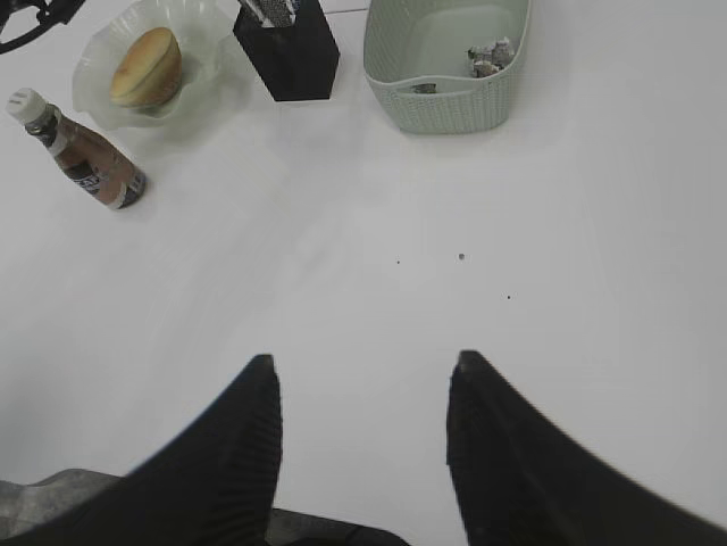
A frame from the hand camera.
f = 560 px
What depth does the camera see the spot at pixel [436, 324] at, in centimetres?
Looking through the camera, the spot at pixel [436, 324] is about 49.9 centimetres away.

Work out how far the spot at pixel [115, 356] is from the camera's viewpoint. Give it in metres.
The spot at pixel [115, 356] is at a depth of 0.579 metres.

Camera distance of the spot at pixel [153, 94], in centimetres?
The range from the camera to the spot at pixel [153, 94] is 69.7 centimetres.

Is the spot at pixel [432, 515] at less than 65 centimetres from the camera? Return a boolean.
True

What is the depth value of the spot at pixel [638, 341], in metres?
The spot at pixel [638, 341] has a depth from the camera of 0.446 metres.

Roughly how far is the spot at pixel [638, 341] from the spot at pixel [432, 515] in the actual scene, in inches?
The estimated distance from the spot at pixel [432, 515] to the spot at pixel [638, 341] is 8.4 inches.

